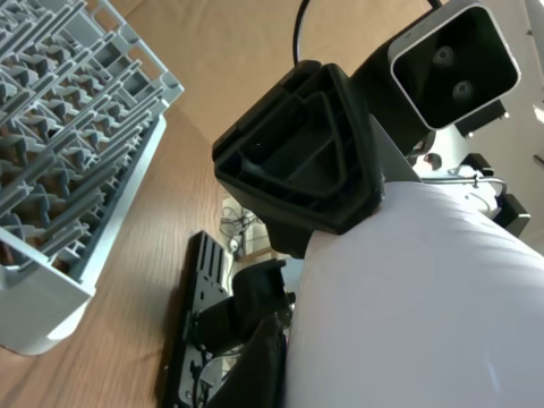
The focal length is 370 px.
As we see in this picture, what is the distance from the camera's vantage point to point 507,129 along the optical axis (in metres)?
3.41

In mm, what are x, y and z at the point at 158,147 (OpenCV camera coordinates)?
(-215, -107, 712)

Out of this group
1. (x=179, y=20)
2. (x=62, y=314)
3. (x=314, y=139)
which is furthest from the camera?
(x=179, y=20)

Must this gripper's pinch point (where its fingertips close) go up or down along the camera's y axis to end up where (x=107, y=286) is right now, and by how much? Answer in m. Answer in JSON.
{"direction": "down", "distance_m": 0.064}

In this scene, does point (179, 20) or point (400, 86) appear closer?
point (400, 86)

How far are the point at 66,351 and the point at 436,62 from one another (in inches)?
15.66

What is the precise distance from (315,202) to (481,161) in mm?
363

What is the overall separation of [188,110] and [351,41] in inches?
16.01

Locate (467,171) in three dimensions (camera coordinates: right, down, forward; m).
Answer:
(0.210, -0.035, 0.383)

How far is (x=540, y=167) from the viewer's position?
11.815ft

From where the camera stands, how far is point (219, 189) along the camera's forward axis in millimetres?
847

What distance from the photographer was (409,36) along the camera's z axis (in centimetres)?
15.7

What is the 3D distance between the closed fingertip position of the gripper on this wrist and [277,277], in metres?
0.34

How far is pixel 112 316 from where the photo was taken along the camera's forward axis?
429 mm

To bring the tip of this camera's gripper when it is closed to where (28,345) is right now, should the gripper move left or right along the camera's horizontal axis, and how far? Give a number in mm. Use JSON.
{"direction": "left", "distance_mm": 211}

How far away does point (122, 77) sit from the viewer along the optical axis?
60.9cm

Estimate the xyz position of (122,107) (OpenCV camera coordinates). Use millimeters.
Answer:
(-247, -162, 626)

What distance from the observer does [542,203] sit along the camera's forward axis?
3.83m

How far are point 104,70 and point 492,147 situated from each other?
378.3cm

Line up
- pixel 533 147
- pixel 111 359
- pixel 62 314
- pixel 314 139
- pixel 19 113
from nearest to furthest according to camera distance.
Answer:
pixel 314 139 → pixel 62 314 → pixel 111 359 → pixel 19 113 → pixel 533 147

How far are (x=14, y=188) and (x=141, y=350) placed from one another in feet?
0.77

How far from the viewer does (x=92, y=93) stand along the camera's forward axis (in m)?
0.58

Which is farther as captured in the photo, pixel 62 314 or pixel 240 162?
pixel 62 314

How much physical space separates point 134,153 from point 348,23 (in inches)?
20.78

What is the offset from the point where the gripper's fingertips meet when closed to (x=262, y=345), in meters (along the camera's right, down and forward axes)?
(-0.006, -0.005, -0.021)

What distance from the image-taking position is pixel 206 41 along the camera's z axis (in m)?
0.80

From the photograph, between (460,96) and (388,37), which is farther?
(388,37)
